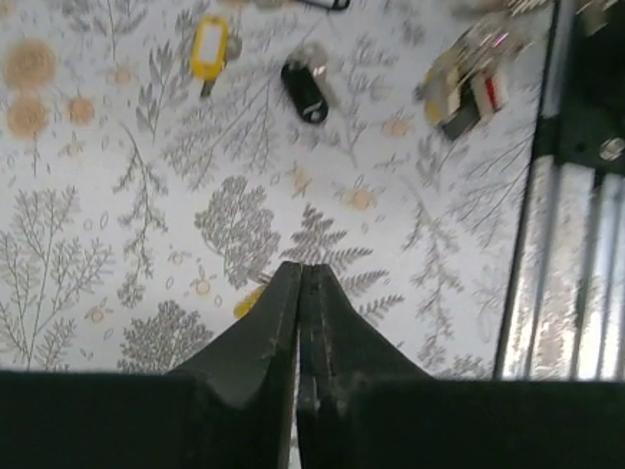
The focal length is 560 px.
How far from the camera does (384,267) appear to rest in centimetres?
37.5

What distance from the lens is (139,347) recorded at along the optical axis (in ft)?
1.200

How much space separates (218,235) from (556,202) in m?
0.233

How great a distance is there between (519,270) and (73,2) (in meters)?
0.375

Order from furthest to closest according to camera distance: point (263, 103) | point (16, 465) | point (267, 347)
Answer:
1. point (263, 103)
2. point (267, 347)
3. point (16, 465)

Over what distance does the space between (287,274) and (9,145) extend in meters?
0.338

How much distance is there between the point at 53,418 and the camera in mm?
32

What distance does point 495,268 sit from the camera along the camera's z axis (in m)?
0.375

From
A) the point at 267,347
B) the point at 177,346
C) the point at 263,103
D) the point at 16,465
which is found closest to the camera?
the point at 16,465

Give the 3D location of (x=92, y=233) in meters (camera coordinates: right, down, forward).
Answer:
(-0.149, -0.001, 0.378)

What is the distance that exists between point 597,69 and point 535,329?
7.37 inches

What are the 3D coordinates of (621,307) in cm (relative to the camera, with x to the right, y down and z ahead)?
(20.5, 4.8, 37.1)

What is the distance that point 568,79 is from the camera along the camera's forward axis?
38.9 centimetres

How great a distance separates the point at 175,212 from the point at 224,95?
91mm

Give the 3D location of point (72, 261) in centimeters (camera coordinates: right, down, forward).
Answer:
(-16.1, 1.8, 37.5)

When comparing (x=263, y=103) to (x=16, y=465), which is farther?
(x=263, y=103)

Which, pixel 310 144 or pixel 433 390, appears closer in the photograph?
pixel 433 390

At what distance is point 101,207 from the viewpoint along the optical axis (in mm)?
381

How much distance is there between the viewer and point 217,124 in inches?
15.38

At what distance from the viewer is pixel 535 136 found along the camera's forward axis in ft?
1.280

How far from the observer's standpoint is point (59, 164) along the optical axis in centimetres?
38.5

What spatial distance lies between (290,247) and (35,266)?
17.2cm

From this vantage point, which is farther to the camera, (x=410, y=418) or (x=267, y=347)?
(x=267, y=347)
